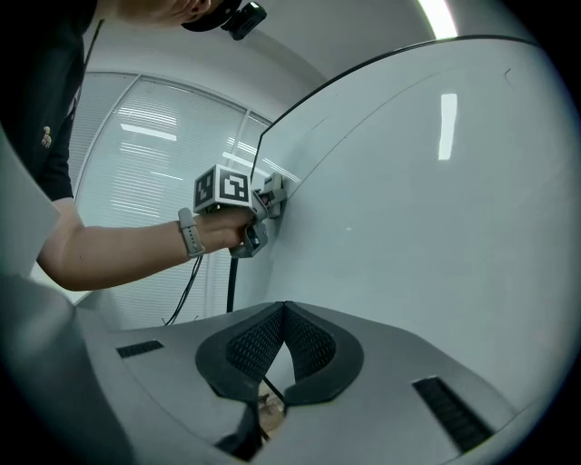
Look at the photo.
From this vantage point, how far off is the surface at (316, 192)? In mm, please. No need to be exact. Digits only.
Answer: 278
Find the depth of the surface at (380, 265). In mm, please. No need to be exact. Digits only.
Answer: 168
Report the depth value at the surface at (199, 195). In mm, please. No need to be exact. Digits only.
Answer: 209
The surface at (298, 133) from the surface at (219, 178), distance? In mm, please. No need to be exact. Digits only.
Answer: 294
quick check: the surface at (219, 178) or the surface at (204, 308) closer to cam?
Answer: surface at (219, 178)
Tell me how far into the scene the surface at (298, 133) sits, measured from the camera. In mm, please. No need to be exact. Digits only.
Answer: 358
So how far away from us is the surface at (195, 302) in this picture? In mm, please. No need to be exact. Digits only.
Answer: 843
